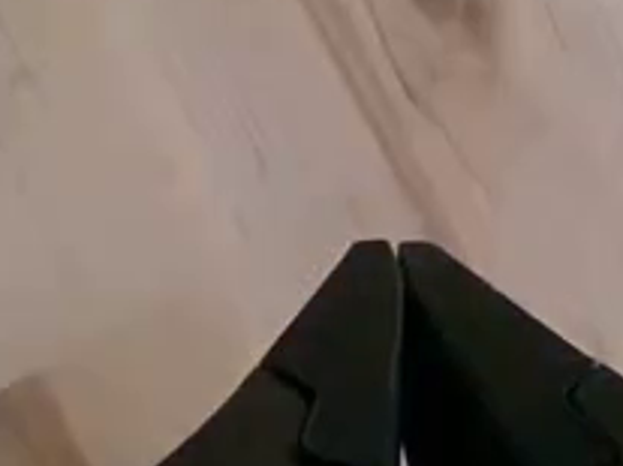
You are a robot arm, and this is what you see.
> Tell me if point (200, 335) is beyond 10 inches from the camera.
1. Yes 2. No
2.
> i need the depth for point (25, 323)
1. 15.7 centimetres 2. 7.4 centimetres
1.
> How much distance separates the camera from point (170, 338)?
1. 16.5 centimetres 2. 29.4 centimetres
1.
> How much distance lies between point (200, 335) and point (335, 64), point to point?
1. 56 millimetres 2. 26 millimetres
1.
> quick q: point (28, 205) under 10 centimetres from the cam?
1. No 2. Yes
1.
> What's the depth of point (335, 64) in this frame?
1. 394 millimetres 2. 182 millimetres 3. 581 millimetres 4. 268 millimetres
2.
